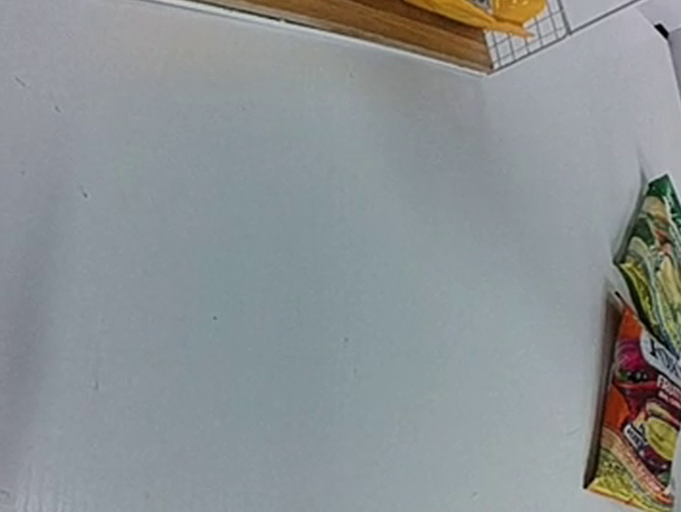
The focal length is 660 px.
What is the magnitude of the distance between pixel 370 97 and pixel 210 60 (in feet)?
0.354

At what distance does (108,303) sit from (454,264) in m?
0.221

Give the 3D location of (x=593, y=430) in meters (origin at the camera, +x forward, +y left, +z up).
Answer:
(0.473, -0.197, -0.136)

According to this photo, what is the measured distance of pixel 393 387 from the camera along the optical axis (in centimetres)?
34.4

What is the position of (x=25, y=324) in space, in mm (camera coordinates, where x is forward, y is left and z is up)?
(229, 120, -25)

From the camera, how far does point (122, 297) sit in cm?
25.8

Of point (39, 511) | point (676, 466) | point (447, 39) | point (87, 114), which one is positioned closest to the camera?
point (39, 511)

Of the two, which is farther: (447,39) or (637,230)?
(637,230)

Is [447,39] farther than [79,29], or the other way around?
[447,39]

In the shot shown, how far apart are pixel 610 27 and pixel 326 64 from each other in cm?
48.1

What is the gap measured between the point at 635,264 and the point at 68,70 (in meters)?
0.489

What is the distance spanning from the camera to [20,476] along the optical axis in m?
0.214

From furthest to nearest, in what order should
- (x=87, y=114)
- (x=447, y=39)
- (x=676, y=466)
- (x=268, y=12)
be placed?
(x=676, y=466)
(x=447, y=39)
(x=268, y=12)
(x=87, y=114)

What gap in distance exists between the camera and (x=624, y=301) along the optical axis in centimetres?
52.8

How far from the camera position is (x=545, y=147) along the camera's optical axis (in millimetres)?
508

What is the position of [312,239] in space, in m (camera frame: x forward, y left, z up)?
(0.331, 0.014, 0.008)

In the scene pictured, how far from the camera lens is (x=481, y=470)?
1.235 feet

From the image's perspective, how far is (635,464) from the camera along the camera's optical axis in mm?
461

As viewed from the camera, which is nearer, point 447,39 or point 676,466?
point 447,39

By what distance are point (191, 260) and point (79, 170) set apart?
0.063m

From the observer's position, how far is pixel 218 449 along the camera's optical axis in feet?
0.886

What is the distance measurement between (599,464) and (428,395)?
0.192m

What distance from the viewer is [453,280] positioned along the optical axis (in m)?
0.395
